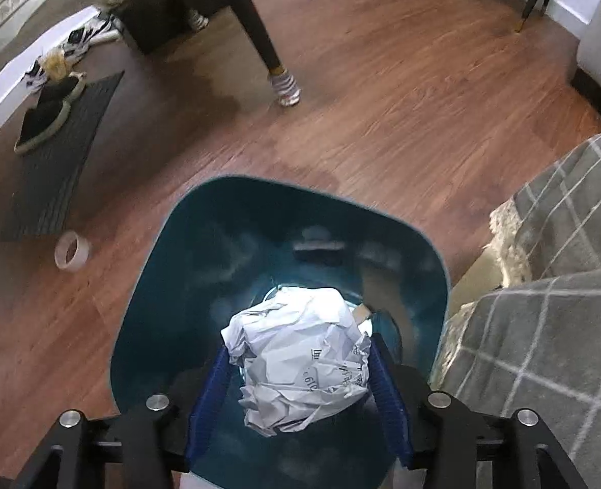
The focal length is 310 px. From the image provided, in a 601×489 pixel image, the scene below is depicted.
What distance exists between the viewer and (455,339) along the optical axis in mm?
164

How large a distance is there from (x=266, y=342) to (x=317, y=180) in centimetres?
48.6

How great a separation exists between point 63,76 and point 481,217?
4.822 ft

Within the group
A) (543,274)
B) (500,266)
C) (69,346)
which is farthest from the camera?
(69,346)

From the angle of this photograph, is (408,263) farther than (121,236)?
No

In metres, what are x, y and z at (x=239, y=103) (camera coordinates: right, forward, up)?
(-0.137, 0.654, 0.323)

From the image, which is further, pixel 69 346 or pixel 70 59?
pixel 70 59

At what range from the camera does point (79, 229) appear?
0.593 metres

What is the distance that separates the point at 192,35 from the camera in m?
0.803

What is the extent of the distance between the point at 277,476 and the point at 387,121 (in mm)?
623

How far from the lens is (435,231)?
50.6 centimetres

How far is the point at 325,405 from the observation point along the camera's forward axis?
9.1cm

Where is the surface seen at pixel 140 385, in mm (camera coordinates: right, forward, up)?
(-139, 225, -121)

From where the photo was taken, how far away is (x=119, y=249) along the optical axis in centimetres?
56.2

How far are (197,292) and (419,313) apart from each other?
0.223m

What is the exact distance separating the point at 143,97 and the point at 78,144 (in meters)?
0.233

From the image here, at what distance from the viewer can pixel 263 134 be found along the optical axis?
2.009 ft

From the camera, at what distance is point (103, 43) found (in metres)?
0.927

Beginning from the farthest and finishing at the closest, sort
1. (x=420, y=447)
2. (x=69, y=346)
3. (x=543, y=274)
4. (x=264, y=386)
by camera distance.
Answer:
1. (x=69, y=346)
2. (x=543, y=274)
3. (x=264, y=386)
4. (x=420, y=447)

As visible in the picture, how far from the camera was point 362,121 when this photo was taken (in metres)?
0.600

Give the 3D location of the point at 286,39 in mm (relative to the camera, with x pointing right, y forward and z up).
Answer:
(-38, 730, 567)

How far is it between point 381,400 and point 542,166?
0.714 m

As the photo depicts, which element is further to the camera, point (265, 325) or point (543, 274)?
point (543, 274)
